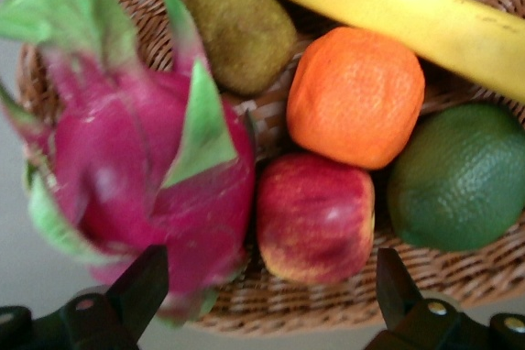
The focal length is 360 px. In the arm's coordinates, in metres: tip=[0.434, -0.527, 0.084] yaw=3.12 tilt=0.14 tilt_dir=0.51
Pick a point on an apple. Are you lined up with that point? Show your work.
Apple: at (315, 199)
Where the gripper would land: (277, 255)
Gap right in the picture: about 0.019 m
Gap up in the picture: about 0.028 m
Picture right, in the arm's axes = (cos(yaw), sin(yaw)) = (cos(3.12), sin(3.12)) = (-1.000, 0.022)
Picture up, in the arm's axes = (-sin(yaw), cos(yaw)) = (-0.022, -1.000)
Move = gap right * picture right + gap up * picture up = 0.019 * (-1.000, 0.022) + 0.028 * (-0.022, -1.000) = (-0.020, -0.028) m
Goal = tip + move = (0.434, -0.527) + (-0.020, -0.028) = (0.414, -0.555) m
Length of the move = sqrt((-0.020)^2 + (-0.028)^2) = 0.034 m
Lined up (within 0.02 m)? 0.034 >= 0.02, so no
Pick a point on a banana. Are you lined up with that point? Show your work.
Banana: at (505, 52)
Where the gripper would land: (277, 255)
Gap right in the picture: about 0.107 m
Gap up in the picture: about 0.096 m
Picture right, in the arm's axes = (cos(yaw), sin(yaw)) = (cos(3.12), sin(3.12)) = (-1.000, 0.022)
Picture up, in the arm's axes = (-sin(yaw), cos(yaw)) = (-0.022, -1.000)
Move = gap right * picture right + gap up * picture up = 0.107 * (-1.000, 0.022) + 0.096 * (-0.022, -1.000) = (-0.109, -0.094) m
Goal = tip + move = (0.434, -0.527) + (-0.109, -0.094) = (0.325, -0.621) m
Length of the move = sqrt((-0.109)^2 + (-0.094)^2) = 0.144 m
Lined up (within 0.02 m)? 0.144 >= 0.02, so no
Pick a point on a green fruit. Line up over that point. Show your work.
Green fruit: at (464, 173)
Where the gripper would land: (277, 255)
Gap right in the picture: about 0.089 m
Gap up in the picture: about 0.041 m
Picture right, in the arm's axes = (cos(yaw), sin(yaw)) = (cos(3.12), sin(3.12)) = (-1.000, 0.022)
Picture up, in the arm's axes = (-sin(yaw), cos(yaw)) = (-0.022, -1.000)
Move = gap right * picture right + gap up * picture up = 0.089 * (-1.000, 0.022) + 0.041 * (-0.022, -1.000) = (-0.090, -0.039) m
Goal = tip + move = (0.434, -0.527) + (-0.090, -0.039) = (0.344, -0.566) m
Length of the move = sqrt((-0.090)^2 + (-0.039)^2) = 0.098 m
Lined up already (within 0.02 m)? 0.098 >= 0.02, so no
